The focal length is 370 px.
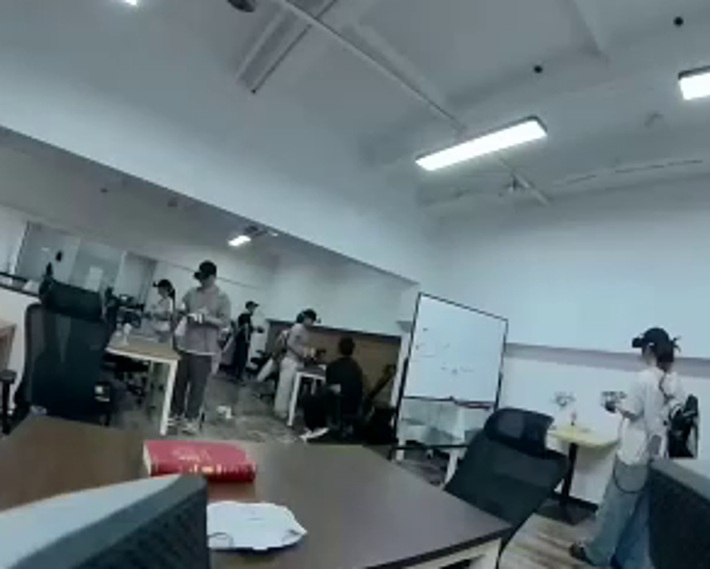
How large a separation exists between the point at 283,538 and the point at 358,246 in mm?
3849

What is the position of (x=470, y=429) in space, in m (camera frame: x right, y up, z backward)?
(1.158, -1.512, -3.495)

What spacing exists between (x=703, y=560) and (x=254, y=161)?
413.6 cm

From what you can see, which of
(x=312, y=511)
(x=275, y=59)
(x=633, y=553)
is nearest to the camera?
(x=312, y=511)

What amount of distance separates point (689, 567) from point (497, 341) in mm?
3931

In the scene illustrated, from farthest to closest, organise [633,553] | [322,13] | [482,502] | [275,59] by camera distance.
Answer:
[275,59] → [322,13] → [633,553] → [482,502]

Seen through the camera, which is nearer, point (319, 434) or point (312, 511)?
point (312, 511)

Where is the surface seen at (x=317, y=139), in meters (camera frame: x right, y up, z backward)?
(-0.468, 1.671, -4.172)

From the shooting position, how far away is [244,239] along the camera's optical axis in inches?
241.56

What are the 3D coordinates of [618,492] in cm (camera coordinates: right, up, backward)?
(159.6, -132.6, -171.6)

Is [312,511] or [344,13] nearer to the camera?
[312,511]

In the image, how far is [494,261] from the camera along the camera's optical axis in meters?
4.138

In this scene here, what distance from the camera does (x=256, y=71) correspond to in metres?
3.487

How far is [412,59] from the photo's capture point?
2.884 meters

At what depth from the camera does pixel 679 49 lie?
164.9 centimetres

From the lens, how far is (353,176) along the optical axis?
4.409m

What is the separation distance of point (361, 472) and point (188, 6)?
13.021 ft

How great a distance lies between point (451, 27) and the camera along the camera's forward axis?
2.448 metres

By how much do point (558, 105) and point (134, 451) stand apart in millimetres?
3470

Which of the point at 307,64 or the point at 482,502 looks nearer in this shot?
the point at 482,502

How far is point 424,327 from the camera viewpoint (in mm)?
3235

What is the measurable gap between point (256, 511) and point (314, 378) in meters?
4.373

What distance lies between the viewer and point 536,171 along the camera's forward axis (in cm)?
348.9
